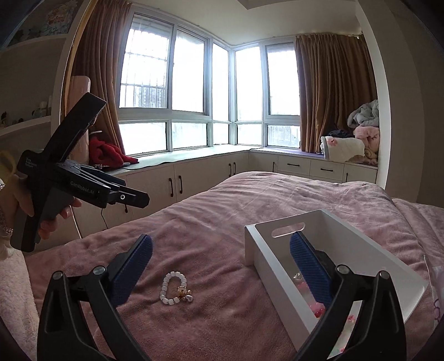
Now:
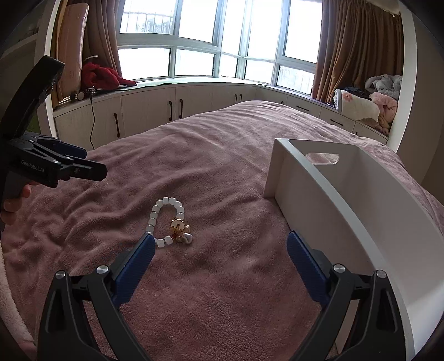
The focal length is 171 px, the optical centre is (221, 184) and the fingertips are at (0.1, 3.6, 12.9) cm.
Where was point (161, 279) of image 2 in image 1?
[172, 323]
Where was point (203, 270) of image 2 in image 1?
[200, 317]
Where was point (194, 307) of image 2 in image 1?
[194, 339]
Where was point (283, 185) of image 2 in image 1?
[256, 258]
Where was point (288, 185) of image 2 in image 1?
[257, 257]
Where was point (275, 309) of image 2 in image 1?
[250, 339]
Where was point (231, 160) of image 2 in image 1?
[220, 239]
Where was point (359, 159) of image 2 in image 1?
[323, 221]
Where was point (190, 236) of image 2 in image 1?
[191, 297]
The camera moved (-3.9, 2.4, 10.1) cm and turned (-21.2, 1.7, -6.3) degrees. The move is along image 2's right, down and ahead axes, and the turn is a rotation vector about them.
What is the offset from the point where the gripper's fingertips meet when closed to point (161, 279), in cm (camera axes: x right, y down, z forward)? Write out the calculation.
Match in image 1: (172, 323)
Lens distortion: too large to triangulate
Depth: about 14.6 cm
Right of the camera: about -6.1 cm
Down from the camera: about 9.6 cm
Offset = (right, down, depth) - fingertips = (-6.1, 9.6, 14.6) - (0.1, 3.6, 12.9) = (-6.2, 6.0, 1.7) cm
Between the fingers? no
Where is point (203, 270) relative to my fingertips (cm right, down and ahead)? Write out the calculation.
Match in image 1: (200, 317)
Lens distortion: too large to triangulate
Depth: about 16.3 cm
Right of the camera: about -1.9 cm
Down from the camera: about 8.9 cm
Offset = (right, down, depth) - fingertips = (-1.9, 8.9, 16.3) - (0.1, 3.6, 12.9) = (-2.0, 5.3, 3.4) cm
Between the fingers? no
